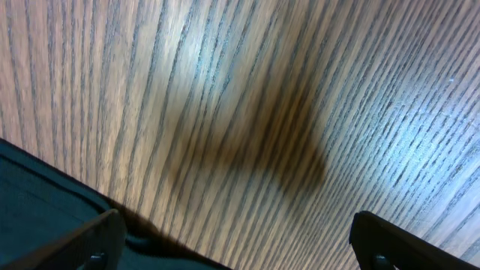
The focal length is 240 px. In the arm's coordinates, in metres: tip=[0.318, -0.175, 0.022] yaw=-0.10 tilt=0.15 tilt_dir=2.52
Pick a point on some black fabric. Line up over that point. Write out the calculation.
Black fabric: at (49, 203)
Going straight down, the gripper lands at: (245, 182)
Offset right in the image ≈ -0.121 m
Offset up in the image ≈ -0.026 m
Image right, in the arm's axes = (cos(yaw), sin(yaw)) = (cos(-0.10), sin(-0.10)) = (0.995, -0.100)
Image up, in the arm's axes = (-sin(yaw), cos(yaw)) = (0.100, 0.995)
Move = offset right × image right + offset up × image up = -0.121 × (0.995, -0.100) + (-0.026) × (0.100, 0.995) = (-0.123, -0.014) m
New position = tip + move = (0.318, -0.175) + (-0.123, -0.014) = (0.195, -0.189) m
Distance to move = √((-0.123)² + (-0.014)²) = 0.124 m
Lined up already (within 0.02 m)? 0.124 ≥ 0.02, so no
